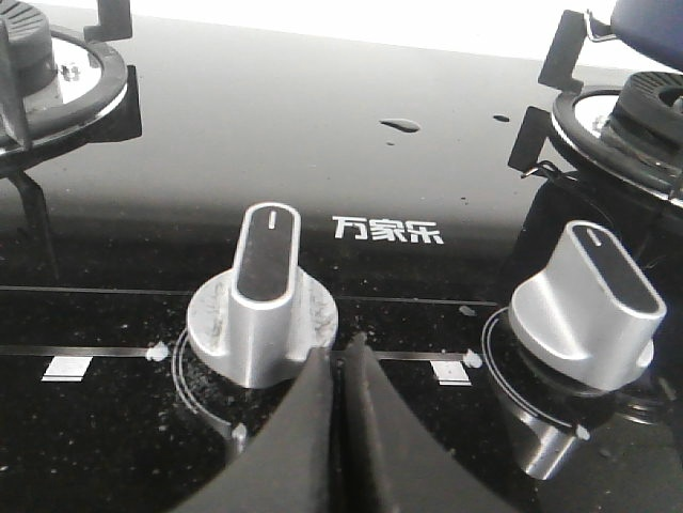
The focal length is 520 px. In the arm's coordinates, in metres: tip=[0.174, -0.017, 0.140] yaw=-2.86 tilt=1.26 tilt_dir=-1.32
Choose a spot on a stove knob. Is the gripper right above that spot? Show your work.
Stove knob: at (587, 315)
Spot straight below the gripper: (321, 463)
Error right in the image ≈ 0.072 m
Error up in the image ≈ 0.034 m
Image right, in the arm's axes = (cos(yaw), sin(yaw)) = (cos(-2.86), sin(-2.86)) = (-0.961, -0.278)
Image up, in the arm's axes = (-sin(yaw), cos(yaw)) = (0.278, -0.961)
Move = error right * image right + error up * image up = 0.072 * (-0.961, -0.278) + 0.034 * (0.278, -0.961) = (-0.060, -0.053) m
New position = tip + move = (0.174, -0.017) + (-0.060, -0.053) = (0.114, -0.070) m
Distance to move = sqrt((-0.060)^2 + (-0.053)^2) = 0.080 m
Lined up (within 0.02 m)? 0.080 >= 0.02, so no
